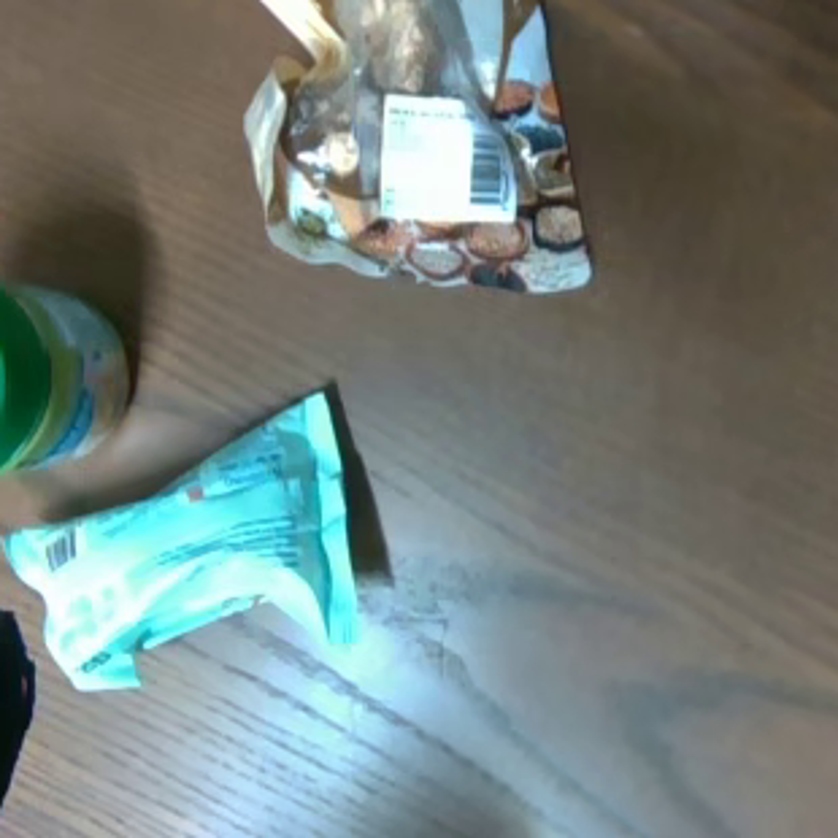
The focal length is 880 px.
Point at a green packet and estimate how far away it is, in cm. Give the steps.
Position in the image: (231, 541)
Opposite edges: (46, 645), (345, 512)
Size in pixels = sqrt((345 - 46)^2 + (645 - 512)^2) = 327 px
Actual size ≈ 11.0 cm
Depth = focal length * actual size / size in pixels = 880 * 11.0 / 327 = 29.6 cm
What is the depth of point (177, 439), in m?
0.334
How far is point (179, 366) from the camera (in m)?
0.335
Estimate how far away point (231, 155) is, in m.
0.335
